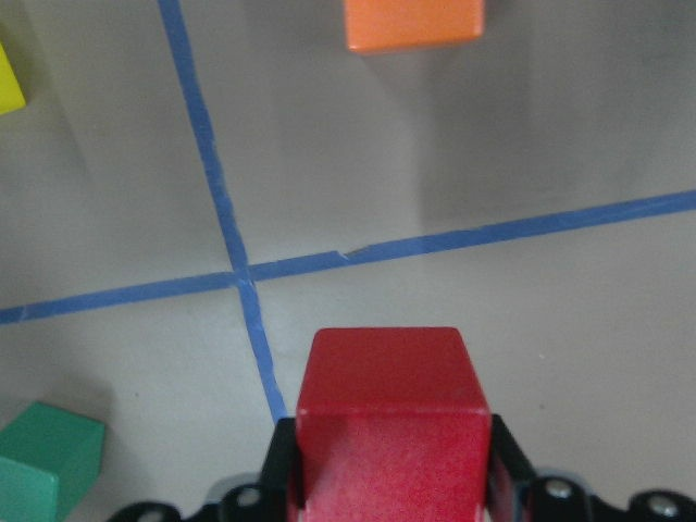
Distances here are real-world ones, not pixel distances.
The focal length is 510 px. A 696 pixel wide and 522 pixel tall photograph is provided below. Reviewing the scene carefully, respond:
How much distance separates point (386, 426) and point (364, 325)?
0.507 ft

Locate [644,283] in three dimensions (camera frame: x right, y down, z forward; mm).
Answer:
(152, 11, 260)

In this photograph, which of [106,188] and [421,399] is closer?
[421,399]

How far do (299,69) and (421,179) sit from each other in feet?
0.259

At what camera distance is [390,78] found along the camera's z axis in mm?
236

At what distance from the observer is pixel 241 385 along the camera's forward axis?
30.3cm

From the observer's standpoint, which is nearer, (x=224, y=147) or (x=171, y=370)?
(x=224, y=147)

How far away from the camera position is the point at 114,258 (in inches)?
11.11

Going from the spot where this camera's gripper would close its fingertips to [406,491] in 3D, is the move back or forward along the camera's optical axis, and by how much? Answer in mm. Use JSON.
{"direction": "back", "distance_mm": 28}

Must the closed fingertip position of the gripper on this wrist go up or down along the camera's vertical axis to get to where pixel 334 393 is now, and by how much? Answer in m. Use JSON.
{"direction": "up", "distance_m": 0.023}

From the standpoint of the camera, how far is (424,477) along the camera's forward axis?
0.131 metres

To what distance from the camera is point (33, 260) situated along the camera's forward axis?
0.943ft

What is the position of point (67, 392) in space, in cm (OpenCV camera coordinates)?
(-18.0, 8.3, 32.3)

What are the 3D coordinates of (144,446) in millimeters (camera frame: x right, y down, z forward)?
(-134, 120, 330)

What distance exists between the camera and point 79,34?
24.3 cm

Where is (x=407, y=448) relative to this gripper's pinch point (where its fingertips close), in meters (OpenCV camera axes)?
(0.003, -0.010, -0.031)

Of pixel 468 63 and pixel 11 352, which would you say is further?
pixel 11 352

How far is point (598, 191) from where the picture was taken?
0.246m

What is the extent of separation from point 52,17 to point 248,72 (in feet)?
0.322

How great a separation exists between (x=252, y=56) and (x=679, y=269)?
0.237 metres

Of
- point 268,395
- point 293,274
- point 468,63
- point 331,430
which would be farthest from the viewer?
point 268,395

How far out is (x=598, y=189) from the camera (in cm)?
24.6

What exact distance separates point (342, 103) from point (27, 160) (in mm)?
170

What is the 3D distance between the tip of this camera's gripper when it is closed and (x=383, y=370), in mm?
31

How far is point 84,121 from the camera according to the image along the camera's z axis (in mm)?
256

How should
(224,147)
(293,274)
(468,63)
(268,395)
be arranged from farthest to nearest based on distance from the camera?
(268,395), (293,274), (224,147), (468,63)

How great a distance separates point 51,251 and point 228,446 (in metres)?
0.157
